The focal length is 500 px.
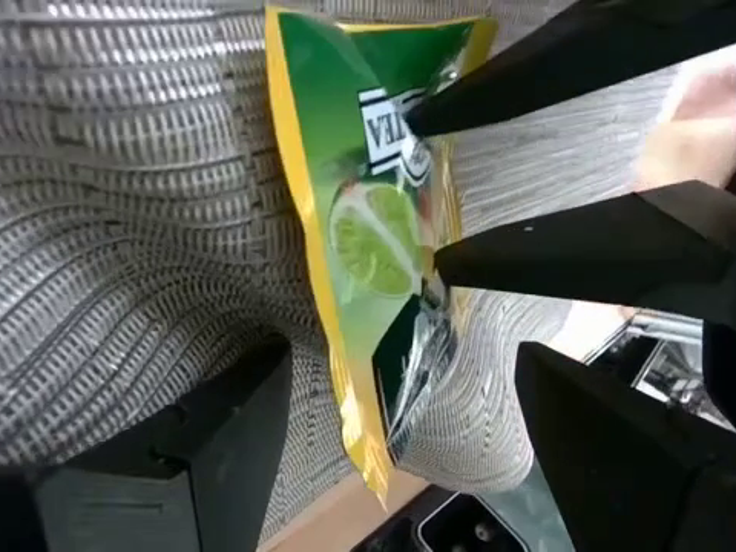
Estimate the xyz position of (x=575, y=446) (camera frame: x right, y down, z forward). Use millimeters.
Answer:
(34, 28, 81)

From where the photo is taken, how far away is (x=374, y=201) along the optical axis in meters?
0.10

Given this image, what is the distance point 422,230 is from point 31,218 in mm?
72

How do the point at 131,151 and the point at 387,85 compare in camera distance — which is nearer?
the point at 131,151

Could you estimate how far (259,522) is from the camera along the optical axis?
0.280ft

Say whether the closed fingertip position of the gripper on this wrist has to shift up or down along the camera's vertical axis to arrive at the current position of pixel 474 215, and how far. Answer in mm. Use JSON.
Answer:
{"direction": "up", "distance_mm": 37}

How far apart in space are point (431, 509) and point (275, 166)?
212 millimetres

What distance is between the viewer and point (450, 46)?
99 millimetres

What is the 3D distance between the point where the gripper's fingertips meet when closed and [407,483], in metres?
0.12

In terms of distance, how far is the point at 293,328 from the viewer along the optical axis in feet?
0.34

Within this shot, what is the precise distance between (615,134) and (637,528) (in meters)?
0.16

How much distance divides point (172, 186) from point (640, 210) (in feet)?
0.32

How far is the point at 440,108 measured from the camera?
97 mm

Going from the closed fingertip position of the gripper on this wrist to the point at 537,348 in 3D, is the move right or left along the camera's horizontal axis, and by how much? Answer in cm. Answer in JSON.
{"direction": "right", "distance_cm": 2.4}

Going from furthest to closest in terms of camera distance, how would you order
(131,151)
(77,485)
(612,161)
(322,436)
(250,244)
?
(612,161)
(322,436)
(250,244)
(131,151)
(77,485)

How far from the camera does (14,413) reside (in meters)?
0.07

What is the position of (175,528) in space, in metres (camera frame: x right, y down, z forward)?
(-0.021, 0.028, 0.054)

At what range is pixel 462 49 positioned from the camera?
4.02 inches

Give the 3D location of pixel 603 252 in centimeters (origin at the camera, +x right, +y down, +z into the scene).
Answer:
(4.8, -0.5, 10.1)

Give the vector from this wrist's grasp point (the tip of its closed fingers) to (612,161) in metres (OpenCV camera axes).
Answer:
(0.085, -0.064, 0.083)

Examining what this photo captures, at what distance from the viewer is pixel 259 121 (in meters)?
0.08

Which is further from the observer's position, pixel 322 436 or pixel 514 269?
pixel 322 436

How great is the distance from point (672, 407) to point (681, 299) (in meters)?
0.04

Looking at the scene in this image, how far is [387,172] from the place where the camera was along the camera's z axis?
0.10 meters

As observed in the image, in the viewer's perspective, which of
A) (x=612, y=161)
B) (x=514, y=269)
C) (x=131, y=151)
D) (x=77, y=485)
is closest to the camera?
(x=77, y=485)

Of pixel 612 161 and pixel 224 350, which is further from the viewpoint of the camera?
pixel 612 161
